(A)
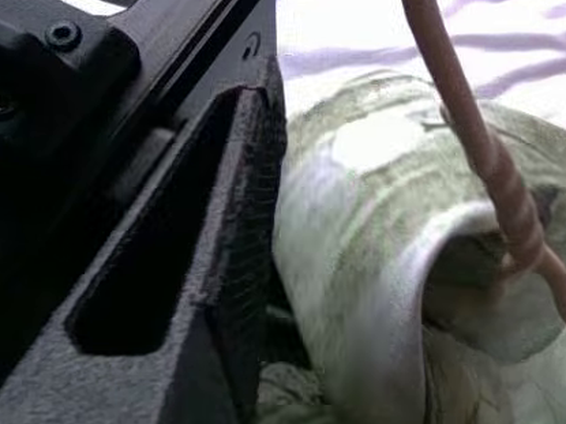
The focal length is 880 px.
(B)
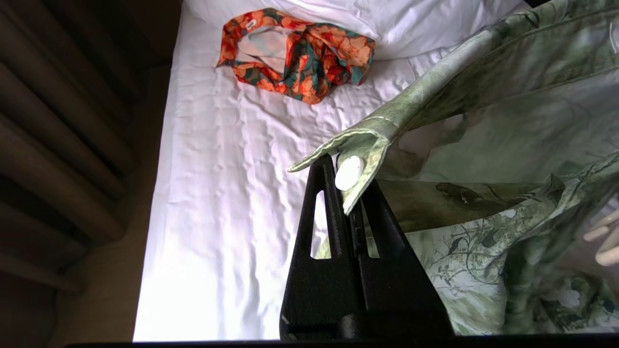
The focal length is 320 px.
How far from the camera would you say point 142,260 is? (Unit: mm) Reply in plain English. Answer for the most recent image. The camera is 1237 millimetres from point 142,260.
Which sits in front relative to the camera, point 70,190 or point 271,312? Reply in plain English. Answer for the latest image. Point 271,312.
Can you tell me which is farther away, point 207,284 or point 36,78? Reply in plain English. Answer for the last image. Point 36,78 lies farther out.
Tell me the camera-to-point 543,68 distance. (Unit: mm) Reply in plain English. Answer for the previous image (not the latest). Maybe 549 millimetres.
